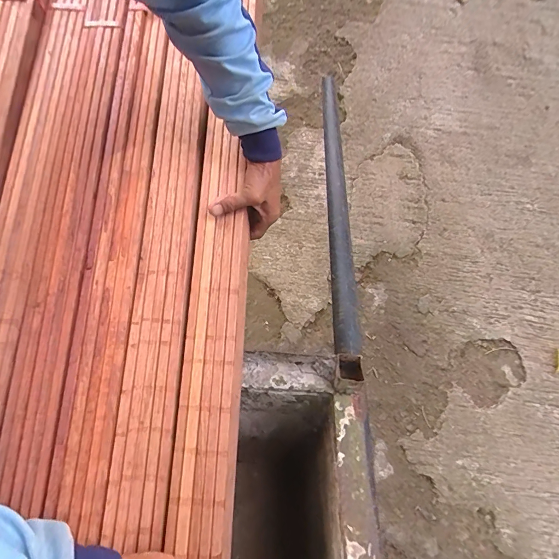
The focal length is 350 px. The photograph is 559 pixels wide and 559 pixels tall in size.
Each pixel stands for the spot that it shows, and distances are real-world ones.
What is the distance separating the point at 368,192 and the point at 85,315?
101.4cm

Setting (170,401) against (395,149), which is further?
(395,149)

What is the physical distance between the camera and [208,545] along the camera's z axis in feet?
1.19

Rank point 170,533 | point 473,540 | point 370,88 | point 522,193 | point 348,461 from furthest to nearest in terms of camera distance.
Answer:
point 370,88, point 522,193, point 473,540, point 348,461, point 170,533

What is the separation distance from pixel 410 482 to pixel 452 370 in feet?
1.08

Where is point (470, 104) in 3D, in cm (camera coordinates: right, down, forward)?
(73.0, -67.1, 134.5)

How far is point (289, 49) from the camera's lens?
1.43m

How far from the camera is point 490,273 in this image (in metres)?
1.09

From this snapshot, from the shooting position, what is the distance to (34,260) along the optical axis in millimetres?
433

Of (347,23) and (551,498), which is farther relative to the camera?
(347,23)

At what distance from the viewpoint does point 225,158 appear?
1.574 feet

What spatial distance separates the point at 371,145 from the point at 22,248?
1.14 meters

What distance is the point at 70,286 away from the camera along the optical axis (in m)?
0.42

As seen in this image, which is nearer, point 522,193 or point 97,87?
point 97,87

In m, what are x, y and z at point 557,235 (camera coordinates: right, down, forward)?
(0.869, -0.138, 1.100)

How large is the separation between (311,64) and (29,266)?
137.2 centimetres

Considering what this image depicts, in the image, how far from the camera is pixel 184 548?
0.36 meters

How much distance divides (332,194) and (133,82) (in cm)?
42.3

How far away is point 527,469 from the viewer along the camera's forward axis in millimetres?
942

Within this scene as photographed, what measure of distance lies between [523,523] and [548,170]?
1.05 metres

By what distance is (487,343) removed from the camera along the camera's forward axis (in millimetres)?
1039

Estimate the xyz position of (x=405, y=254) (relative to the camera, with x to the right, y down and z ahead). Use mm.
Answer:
(401, -80, 1123)

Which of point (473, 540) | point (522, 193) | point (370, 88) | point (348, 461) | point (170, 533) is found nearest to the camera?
point (170, 533)
